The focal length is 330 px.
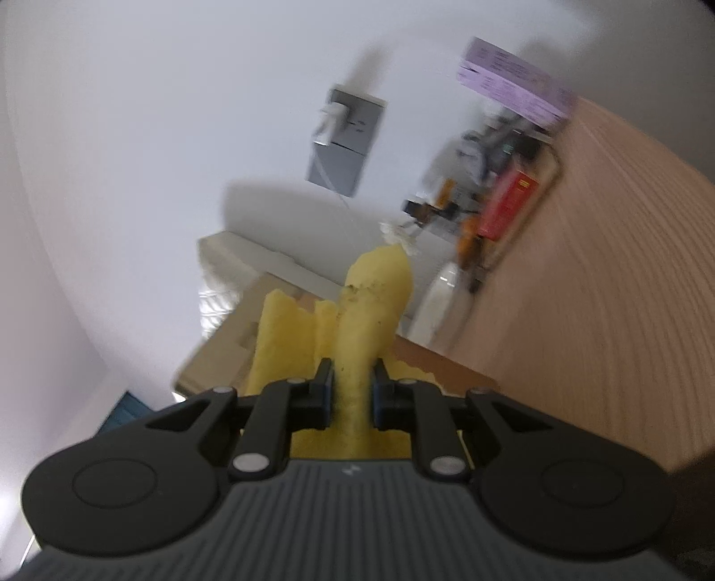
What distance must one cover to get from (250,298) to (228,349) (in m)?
0.040

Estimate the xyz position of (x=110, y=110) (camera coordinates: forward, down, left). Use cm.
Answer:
(58.8, -44.0, 58.0)

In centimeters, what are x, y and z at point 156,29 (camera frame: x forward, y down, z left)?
(42.3, -50.1, 36.7)

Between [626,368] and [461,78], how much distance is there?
293 mm

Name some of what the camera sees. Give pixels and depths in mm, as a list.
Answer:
- red box (509,203): 285 mm
- folded yellow cloth (366,321): 126 mm
- purple box (513,85): 242 mm

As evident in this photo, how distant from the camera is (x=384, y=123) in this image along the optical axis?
445mm

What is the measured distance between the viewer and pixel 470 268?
15.38 inches

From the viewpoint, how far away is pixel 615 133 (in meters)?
0.153

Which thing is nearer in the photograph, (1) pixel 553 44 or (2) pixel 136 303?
(1) pixel 553 44

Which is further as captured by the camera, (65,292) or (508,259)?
(65,292)

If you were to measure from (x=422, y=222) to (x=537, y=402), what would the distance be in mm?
363

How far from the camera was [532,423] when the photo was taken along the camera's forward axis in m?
0.068

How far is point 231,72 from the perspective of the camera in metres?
0.460

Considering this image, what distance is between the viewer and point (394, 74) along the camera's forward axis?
0.393 metres

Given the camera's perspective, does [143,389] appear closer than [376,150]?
No

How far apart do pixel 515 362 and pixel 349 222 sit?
434 mm

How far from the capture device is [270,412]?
75mm

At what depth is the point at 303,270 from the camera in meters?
0.668
